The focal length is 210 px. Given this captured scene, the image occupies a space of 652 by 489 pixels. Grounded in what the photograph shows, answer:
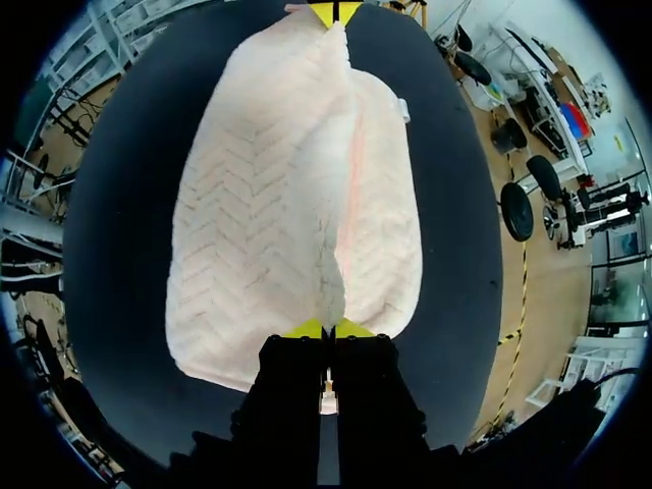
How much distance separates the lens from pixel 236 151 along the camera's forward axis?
16.3 cm

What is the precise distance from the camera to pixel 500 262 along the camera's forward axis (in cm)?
22.6

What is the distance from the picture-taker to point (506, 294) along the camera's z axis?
3.352 feet

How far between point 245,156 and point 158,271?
0.484 ft

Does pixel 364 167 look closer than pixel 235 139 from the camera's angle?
No

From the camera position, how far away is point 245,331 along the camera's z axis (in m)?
0.146

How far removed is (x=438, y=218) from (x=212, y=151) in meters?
0.241

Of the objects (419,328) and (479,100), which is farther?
(479,100)

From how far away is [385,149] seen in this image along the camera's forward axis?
213 mm

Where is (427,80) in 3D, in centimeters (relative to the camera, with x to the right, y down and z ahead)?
(15.8, -26.5, 25.2)

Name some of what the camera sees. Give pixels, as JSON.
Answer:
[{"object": "towel", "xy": [294, 194]}]

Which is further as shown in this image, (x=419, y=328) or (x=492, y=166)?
(x=492, y=166)

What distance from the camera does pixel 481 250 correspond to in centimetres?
22.3

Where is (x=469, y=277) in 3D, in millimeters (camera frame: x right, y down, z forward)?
(163, 42, 214)

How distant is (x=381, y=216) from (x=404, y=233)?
0.029 meters

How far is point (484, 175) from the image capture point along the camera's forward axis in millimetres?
241

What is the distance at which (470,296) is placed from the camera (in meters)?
0.211
